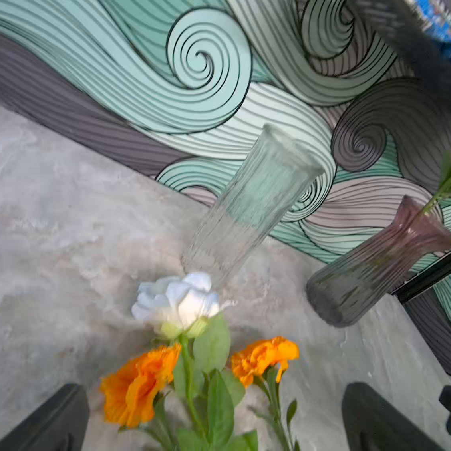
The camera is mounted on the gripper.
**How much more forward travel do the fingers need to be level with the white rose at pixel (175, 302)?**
approx. 0.144 m

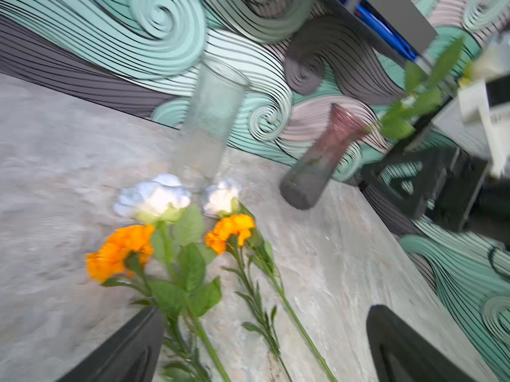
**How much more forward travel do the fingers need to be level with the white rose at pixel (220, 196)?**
approx. 0.253 m

